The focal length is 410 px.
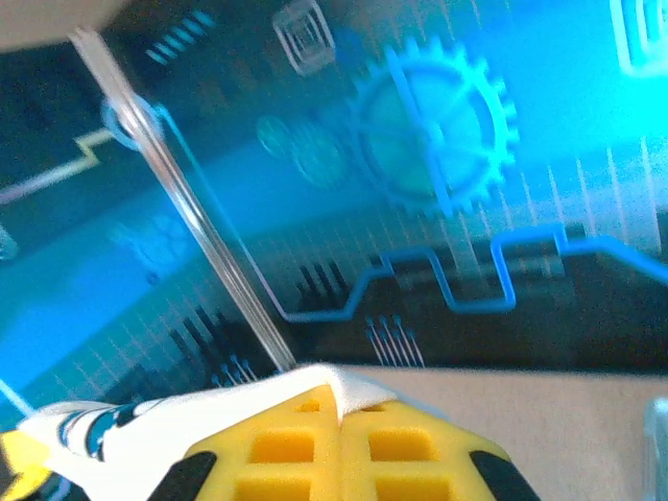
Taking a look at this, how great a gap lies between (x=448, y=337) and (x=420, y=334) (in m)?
0.06

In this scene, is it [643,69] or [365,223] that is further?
[365,223]

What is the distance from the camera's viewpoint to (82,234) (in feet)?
2.68

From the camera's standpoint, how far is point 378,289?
88.0 cm

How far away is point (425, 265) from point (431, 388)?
26.9 centimetres

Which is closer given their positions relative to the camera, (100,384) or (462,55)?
(462,55)

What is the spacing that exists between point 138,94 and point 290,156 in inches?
15.81

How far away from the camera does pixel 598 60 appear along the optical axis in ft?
1.63

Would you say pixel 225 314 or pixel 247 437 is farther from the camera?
pixel 225 314

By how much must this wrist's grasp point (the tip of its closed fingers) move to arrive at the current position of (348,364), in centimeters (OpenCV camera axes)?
(3.1, 25.3, 97.4)

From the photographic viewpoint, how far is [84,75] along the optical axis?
853 millimetres

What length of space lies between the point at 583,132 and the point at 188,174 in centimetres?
80.7

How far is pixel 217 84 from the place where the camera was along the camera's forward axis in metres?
0.79

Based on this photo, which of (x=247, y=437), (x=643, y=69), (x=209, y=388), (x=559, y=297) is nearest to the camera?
(x=247, y=437)

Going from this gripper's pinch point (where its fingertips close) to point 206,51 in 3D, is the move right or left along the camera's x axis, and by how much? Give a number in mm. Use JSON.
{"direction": "left", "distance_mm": 245}

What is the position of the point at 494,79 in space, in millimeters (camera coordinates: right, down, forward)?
(220, -243, 563)

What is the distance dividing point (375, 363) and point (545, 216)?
559mm

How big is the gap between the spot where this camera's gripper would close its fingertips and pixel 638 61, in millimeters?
590

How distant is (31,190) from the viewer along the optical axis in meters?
0.76

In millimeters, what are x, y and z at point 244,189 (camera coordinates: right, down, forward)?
(-203, -146, 912)

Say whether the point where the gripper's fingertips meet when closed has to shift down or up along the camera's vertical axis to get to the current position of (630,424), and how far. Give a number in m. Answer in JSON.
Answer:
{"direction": "down", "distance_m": 0.224}

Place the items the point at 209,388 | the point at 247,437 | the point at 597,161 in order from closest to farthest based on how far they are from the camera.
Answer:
the point at 247,437
the point at 597,161
the point at 209,388

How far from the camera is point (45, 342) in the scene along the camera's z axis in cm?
74.6

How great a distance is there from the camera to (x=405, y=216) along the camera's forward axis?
2.467ft

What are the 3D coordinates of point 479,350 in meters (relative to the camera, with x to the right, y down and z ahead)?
(0.296, 0.196, 0.837)

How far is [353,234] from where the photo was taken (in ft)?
2.73

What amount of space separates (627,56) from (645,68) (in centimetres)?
2.5
